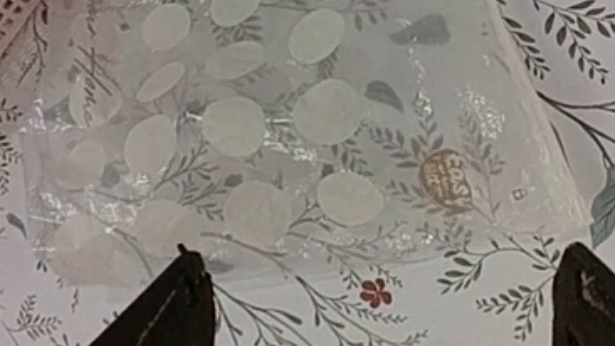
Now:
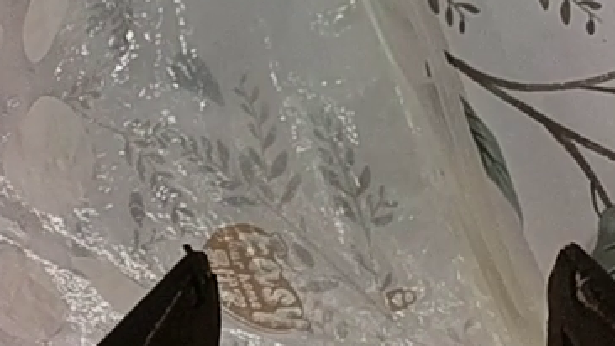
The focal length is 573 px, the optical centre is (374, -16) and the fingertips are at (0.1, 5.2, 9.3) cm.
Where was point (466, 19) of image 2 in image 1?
[543, 73]
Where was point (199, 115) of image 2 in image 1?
[409, 105]
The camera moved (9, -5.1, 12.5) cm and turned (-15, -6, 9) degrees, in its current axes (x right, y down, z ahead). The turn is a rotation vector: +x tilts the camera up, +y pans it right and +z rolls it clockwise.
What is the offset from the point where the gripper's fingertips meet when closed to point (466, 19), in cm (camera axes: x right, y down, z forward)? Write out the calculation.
In image 1: (543, 73)
Lens distortion: too large to triangulate
Depth ≈ 13.9 cm
Right of the camera = (x - centre x) · depth / focal length = (466 - 374) · 13.9 / 573 = 2.2 cm
Down from the camera = (y - centre y) · depth / focal length = (19 - (-16)) · 13.9 / 573 = 0.8 cm
From the fingertips = (right, down, depth) - fingertips = (2.2, 0.8, 13.9) - (0.1, 5.2, 9.3) = (2.1, -4.4, 4.6) cm
Is that point where the fingertips would close? no
